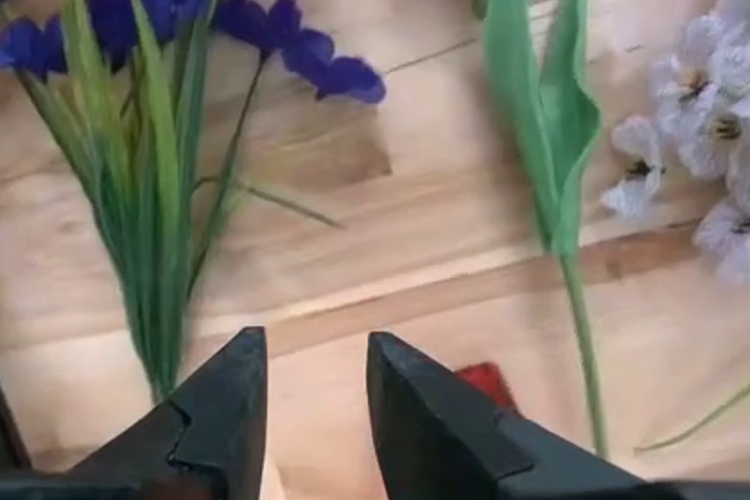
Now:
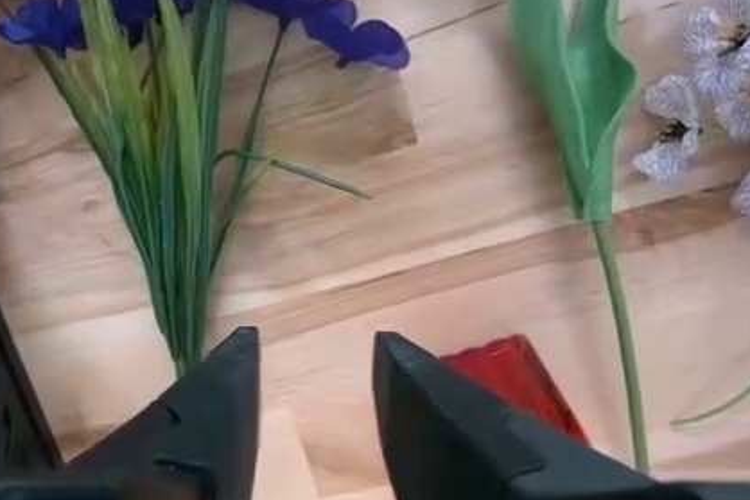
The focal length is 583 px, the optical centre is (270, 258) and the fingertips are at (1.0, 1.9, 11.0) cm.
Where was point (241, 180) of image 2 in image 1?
[219, 205]
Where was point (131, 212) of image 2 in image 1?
[110, 233]
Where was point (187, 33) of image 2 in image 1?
[168, 62]
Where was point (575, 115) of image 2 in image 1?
[544, 151]
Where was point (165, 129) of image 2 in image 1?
[145, 153]
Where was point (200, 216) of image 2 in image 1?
[178, 239]
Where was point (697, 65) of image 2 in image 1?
[659, 108]
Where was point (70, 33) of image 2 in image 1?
[52, 58]
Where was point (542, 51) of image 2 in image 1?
[514, 89]
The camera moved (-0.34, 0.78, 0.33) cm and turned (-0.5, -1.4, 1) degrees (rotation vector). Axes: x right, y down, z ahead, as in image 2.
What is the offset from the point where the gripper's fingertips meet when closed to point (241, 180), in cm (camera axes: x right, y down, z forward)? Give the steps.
Match in image 1: (219, 205)
Lens distortion: small
With the camera's turn undone = (219, 205) rotated by (0.5, 1.4, -1) degrees = (232, 201)
Shift in y = 201 - 180 = 21 px
Pixels from centre = 201 - 258 = -57 px
Depth = (focal length * move down - pixels from centre * move ahead) / shift = (583 * 0.78 - (-57) * 0.33) / 21 = (454.74 - (-18.81)) / 21 = 473.55 / 21 = 22.6 cm
Right of the camera = (x - centre x) * depth / focal length = (241 - 270) * 22.6 / 583 = -1.1 cm
Down from the camera = (y - centre y) * depth / focal length = (180 - 258) * 22.6 / 583 = -3.0 cm
From the fingertips = (right, down, depth) - fingertips = (-1.1, -3.0, 22.6) - (1.0, 1.9, 11.0) = (-2.1, -4.9, 11.6) cm
Between the fingers? no
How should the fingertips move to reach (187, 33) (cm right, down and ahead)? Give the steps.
Match in image 1: (168, 62)
Lens distortion: small
With the camera's turn undone = (168, 62) rotated by (0.5, 1.4, -1) degrees = (179, 59)
Shift in y = 59 - 33 = 26 px
Pixels from centre = 59 - 258 = -199 px
Depth = (focal length * move down - pixels from centre * move ahead) / shift = (583 * 0.78 - (-199) * 0.33) / 26 = (454.74 - (-65.67)) / 26 = 520.41 / 26 = 20.0 cm
Right of the camera = (x - centre x) * depth / focal length = (187 - 270) * 20.0 / 583 = -2.8 cm
Down from the camera = (y - centre y) * depth / focal length = (33 - 258) * 20.0 / 583 = -7.7 cm
From the fingertips = (right, down, depth) - fingertips = (-2.8, -7.7, 20.0) - (1.0, 1.9, 11.0) = (-3.8, -9.6, 9.0) cm
Between the fingers? no
